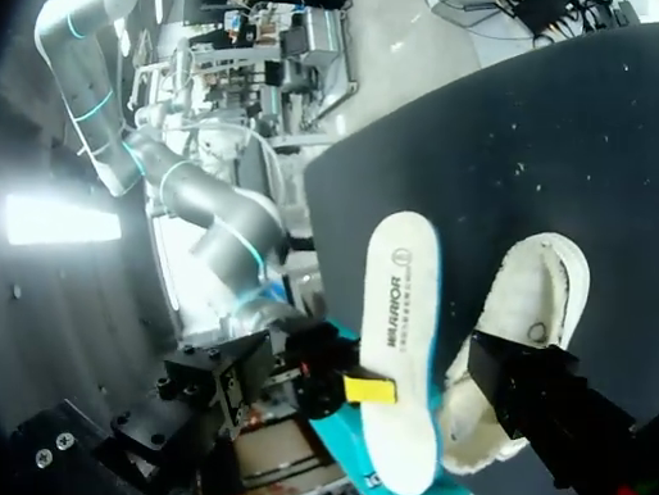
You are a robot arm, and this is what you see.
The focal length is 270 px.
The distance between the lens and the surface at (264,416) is three hundred twenty-one centimetres.
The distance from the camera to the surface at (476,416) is nineteen centimetres.
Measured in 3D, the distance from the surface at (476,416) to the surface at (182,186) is fifty-one centimetres.
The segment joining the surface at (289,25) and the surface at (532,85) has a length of two hundred eleven centimetres.
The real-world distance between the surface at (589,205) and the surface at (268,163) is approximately one hundred twenty-three centimetres.
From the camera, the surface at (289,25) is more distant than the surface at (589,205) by one hundred thirty-eight centimetres.
